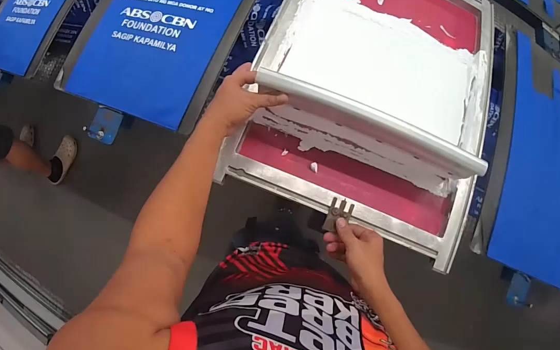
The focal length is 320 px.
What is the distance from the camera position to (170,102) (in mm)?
601

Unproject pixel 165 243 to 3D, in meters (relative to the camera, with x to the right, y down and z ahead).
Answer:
(-0.132, 0.079, 0.349)

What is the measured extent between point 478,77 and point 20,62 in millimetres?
1151

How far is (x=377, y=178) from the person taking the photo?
1.857ft

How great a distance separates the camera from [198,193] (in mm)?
412

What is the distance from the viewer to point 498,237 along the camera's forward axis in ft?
1.815

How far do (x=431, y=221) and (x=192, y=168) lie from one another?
0.439 m

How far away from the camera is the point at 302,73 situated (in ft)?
1.948

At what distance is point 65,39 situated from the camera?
1.499 meters

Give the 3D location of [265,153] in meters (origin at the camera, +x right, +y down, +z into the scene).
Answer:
(-0.025, -0.037, 0.563)

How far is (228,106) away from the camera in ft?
1.486

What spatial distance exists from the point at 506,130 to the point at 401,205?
0.343m

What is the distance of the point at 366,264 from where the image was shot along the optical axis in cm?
44.5

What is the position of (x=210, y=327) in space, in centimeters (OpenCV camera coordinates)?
(-4.8, 11.0, 20.9)

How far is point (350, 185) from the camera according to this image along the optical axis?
557mm

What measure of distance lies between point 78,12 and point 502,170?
62.47 inches
